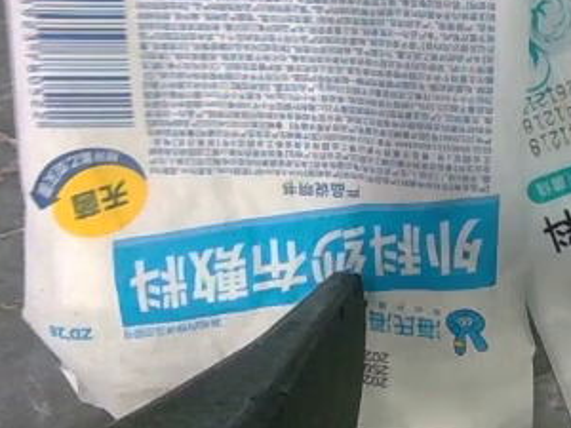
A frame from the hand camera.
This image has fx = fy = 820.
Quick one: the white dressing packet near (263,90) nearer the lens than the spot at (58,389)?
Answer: yes
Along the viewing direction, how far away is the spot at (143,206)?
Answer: I'd estimate 159 millimetres.
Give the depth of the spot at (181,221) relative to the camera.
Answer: 158 millimetres from the camera.
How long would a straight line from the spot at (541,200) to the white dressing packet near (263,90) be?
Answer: About 54 millimetres.
